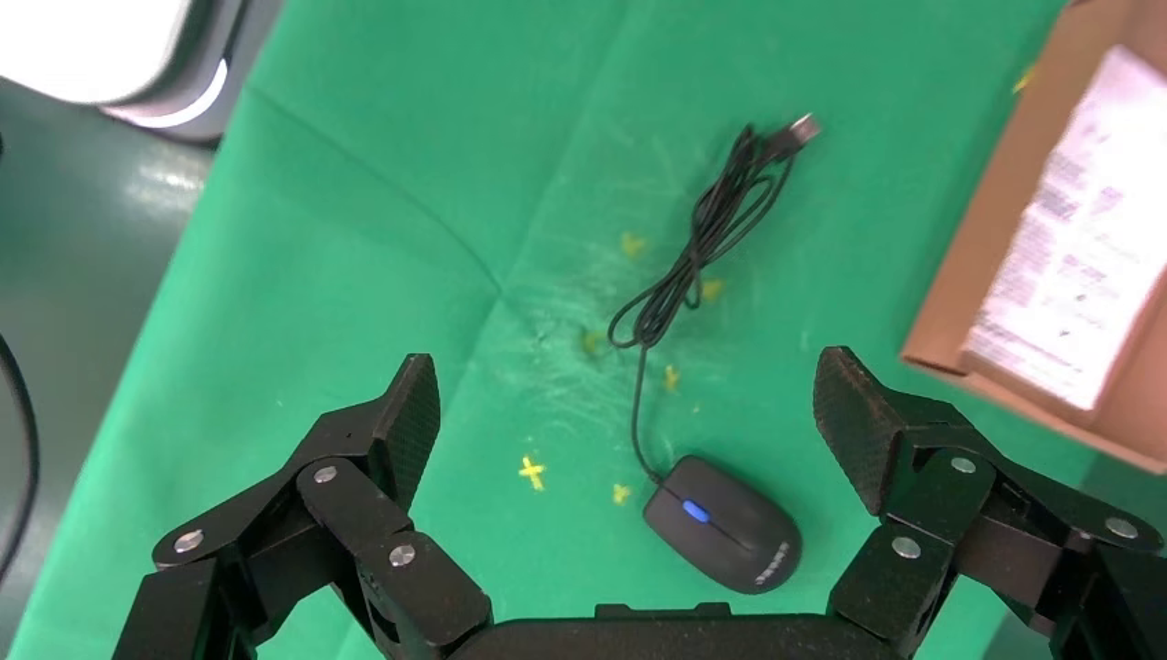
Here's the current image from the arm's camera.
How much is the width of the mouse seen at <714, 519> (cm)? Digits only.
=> 5.8
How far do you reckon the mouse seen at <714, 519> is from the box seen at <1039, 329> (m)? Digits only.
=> 0.257
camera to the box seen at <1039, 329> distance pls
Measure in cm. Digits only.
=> 39.6
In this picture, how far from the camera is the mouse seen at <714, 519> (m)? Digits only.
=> 0.351
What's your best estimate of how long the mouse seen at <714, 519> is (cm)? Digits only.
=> 9.7
